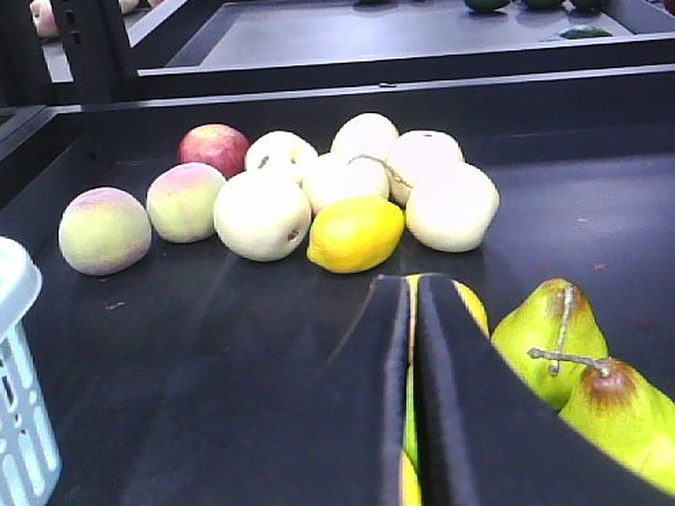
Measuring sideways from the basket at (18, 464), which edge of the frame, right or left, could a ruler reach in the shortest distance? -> left
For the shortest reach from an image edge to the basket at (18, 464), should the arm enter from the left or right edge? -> left
